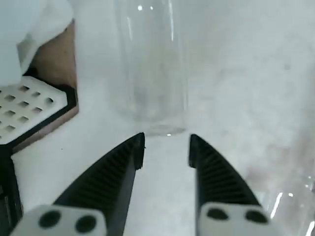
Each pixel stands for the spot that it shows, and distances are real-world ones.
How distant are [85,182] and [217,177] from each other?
0.057 meters

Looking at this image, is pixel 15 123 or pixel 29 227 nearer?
pixel 29 227

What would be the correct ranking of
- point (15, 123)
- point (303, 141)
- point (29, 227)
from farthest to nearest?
point (303, 141) → point (15, 123) → point (29, 227)

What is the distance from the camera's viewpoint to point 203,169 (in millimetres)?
103

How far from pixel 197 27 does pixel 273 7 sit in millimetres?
63

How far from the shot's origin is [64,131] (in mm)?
171

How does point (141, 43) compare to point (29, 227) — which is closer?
point (29, 227)

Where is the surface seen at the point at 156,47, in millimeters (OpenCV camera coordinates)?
(-4, -54, 170)

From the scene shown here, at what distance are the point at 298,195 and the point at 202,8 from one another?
7.25 inches

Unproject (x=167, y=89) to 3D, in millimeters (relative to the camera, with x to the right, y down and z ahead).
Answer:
(4, -22, 175)

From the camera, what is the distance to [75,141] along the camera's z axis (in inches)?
6.80

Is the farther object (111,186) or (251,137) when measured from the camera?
(251,137)

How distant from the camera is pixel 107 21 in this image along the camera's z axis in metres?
0.163

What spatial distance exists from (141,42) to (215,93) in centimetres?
7.1

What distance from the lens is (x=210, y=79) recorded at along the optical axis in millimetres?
178

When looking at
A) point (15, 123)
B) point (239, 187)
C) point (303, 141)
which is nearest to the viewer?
point (239, 187)

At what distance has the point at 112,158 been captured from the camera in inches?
4.35

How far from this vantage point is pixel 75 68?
0.543ft

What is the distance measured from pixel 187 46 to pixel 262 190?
141mm

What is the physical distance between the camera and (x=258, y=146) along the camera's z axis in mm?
192

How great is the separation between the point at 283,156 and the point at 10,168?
0.223 m

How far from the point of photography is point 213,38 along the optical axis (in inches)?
6.85

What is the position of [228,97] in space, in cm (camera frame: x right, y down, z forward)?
(5.4, -1.7, 18.2)
